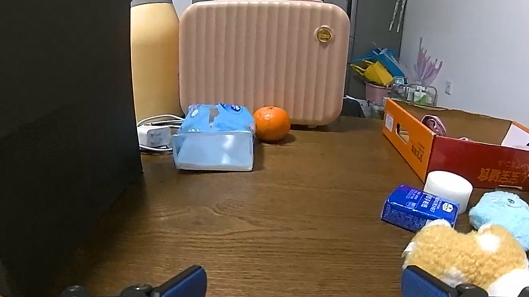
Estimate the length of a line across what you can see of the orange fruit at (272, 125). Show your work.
Actual size ≈ 5.8 cm
Endpoints: (270, 106), (275, 141)
Size in pixels = √((275 - 270)² + (141 - 106)²) = 35 px
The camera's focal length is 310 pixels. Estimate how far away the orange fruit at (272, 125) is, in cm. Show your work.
Distance from the camera = focal length · actual size / size in pixels = 310 · 5.8 / 35 = 51.4 cm
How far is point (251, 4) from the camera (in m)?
0.440
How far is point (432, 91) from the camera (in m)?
2.013
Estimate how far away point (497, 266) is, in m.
0.181
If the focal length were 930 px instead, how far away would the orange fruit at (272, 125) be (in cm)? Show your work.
Distance from the camera = focal length · actual size / size in pixels = 930 · 5.8 / 35 = 154.1 cm
